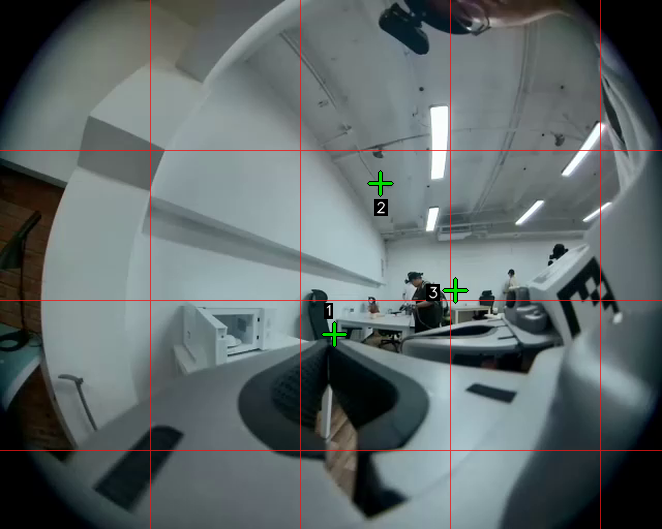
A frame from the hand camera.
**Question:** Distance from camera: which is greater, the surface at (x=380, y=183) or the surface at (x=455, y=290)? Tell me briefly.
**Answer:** The more distant is the surface at (x=455, y=290).

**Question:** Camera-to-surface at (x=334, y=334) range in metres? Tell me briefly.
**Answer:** The camera is 2.10 m from the surface at (x=334, y=334).

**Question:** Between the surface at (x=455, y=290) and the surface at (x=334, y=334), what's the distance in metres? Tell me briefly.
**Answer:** approx 4.13 m

